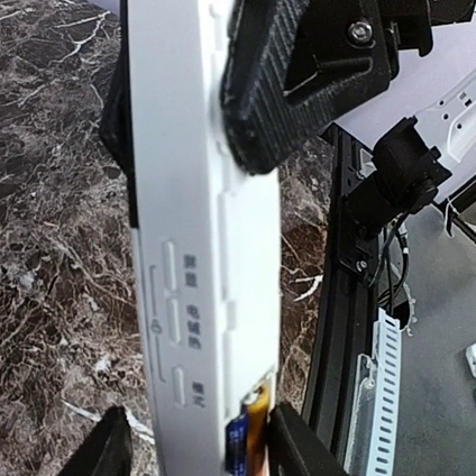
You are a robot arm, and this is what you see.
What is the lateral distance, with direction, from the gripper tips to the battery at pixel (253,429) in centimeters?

1.3 to the right

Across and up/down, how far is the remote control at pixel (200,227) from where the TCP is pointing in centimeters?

0.1 to the left and 5.8 up

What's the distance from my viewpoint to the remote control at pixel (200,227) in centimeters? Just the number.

6.8

